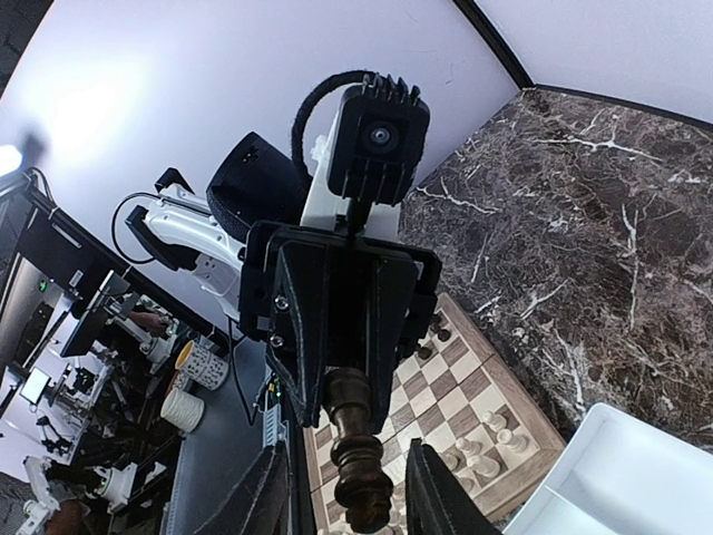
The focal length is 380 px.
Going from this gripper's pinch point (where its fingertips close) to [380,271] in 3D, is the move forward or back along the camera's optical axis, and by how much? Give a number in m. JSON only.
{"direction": "forward", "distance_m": 0.071}

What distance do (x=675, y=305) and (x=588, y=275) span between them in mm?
113

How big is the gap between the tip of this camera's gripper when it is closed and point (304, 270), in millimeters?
83

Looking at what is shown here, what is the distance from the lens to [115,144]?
727 millimetres

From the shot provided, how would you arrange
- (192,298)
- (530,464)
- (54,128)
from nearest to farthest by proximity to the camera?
(530,464) → (54,128) → (192,298)

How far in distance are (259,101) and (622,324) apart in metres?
0.75

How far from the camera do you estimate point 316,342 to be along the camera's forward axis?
13.2 centimetres

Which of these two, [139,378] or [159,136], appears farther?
[139,378]

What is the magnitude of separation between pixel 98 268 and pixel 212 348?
398 millimetres

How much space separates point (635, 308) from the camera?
0.986 ft

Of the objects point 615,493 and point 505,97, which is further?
point 505,97

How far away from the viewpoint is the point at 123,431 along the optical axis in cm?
278.3

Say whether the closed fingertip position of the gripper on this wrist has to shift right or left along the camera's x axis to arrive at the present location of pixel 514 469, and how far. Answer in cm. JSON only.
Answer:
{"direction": "right", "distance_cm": 14.6}

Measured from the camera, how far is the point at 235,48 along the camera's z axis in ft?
2.22

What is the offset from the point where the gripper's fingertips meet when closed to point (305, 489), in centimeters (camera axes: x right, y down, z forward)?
(-5.7, 25.6, 37.5)

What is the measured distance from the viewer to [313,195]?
193mm

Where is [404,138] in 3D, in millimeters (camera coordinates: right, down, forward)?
(24, -53, 148)

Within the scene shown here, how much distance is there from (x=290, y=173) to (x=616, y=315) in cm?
33.3

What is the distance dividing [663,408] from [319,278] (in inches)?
12.06

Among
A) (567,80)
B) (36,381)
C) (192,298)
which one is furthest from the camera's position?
(36,381)

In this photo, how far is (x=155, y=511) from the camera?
761mm

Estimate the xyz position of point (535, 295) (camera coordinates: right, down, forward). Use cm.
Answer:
(22.3, 3.2, 41.2)

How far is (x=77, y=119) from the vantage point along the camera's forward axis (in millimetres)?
678

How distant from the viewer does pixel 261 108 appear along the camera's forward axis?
2.449 feet

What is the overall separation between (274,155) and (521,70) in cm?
76.2

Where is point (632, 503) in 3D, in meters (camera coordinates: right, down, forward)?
(0.222, 0.182, 0.199)

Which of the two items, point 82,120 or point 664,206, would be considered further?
point 82,120
